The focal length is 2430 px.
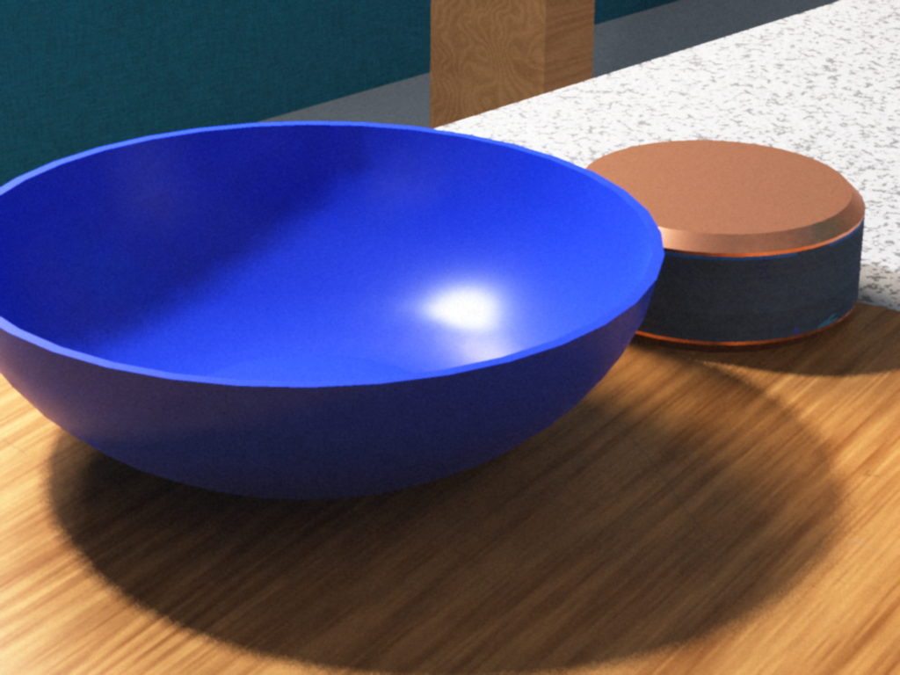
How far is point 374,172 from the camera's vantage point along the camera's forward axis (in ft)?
2.233

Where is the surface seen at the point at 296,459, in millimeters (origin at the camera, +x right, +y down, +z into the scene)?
(-34, 27, 537)

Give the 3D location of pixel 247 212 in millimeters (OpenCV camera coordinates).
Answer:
(-57, -35, 678)

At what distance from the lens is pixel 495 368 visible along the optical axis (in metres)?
0.534

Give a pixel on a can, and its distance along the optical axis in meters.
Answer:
[743, 243], 0.653 meters

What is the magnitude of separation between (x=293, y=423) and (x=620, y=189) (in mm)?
145

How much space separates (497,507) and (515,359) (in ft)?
0.196

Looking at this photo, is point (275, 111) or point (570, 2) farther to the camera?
point (275, 111)

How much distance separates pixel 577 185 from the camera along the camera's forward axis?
648 millimetres

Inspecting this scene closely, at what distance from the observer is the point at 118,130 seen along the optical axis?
3.528m

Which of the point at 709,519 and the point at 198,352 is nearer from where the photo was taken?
the point at 709,519

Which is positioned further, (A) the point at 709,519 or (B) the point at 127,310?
(B) the point at 127,310

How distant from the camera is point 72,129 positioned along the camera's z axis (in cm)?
346.8

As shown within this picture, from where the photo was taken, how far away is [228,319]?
2.175 ft

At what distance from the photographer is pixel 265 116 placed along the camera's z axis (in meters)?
3.725

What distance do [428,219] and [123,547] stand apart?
0.509 feet

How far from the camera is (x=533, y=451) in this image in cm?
61.1

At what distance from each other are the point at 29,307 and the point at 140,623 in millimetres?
123
